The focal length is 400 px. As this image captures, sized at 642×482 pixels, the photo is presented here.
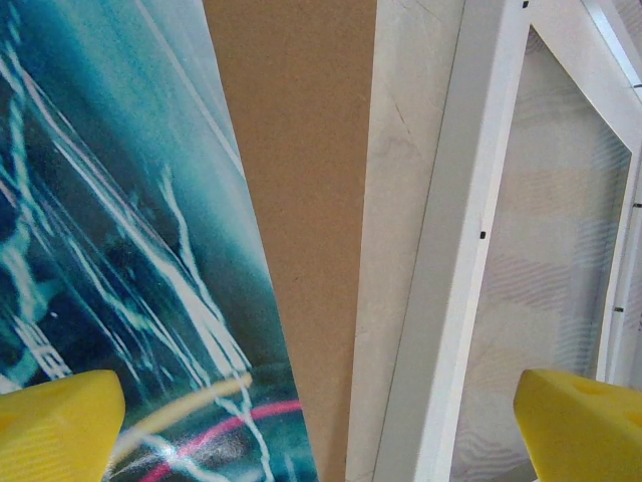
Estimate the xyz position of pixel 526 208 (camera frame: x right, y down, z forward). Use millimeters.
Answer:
(161, -26, 300)

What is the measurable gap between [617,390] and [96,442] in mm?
108

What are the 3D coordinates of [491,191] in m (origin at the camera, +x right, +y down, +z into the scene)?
(0.095, -0.028, 0.213)

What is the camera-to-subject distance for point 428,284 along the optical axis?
0.206 meters

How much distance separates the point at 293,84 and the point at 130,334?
0.361 ft

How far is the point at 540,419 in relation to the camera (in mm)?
85

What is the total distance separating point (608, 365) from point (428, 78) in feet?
1.483

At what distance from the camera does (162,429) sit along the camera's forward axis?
13.6cm

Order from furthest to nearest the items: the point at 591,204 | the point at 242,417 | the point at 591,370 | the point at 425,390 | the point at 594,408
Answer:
1. the point at 591,370
2. the point at 591,204
3. the point at 425,390
4. the point at 242,417
5. the point at 594,408

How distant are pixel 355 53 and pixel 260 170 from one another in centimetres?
7.3

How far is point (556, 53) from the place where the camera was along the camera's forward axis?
0.301m

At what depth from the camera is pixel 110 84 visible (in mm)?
116

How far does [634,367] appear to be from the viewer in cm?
51.4

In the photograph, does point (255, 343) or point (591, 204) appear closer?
point (255, 343)

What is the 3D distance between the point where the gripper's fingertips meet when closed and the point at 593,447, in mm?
54

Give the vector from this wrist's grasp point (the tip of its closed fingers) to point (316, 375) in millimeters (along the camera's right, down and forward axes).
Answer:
(0, 25, 87)

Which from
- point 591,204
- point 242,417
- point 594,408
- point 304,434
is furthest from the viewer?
point 591,204

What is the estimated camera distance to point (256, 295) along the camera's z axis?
155 millimetres

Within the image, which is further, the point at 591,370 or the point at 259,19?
the point at 591,370

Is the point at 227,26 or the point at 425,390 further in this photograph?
the point at 425,390

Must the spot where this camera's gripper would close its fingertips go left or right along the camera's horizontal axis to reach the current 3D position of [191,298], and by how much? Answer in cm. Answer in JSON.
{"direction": "left", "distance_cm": 4.4}

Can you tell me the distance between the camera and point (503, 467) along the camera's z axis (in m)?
0.322

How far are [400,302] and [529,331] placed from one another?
178mm

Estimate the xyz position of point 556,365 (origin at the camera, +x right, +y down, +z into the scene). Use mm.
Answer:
(232, 118, 375)

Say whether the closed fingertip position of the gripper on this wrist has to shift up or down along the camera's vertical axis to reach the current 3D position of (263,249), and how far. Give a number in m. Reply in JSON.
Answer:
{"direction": "up", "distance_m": 0.032}

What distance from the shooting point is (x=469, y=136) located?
0.205 metres

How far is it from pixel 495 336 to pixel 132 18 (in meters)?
0.288
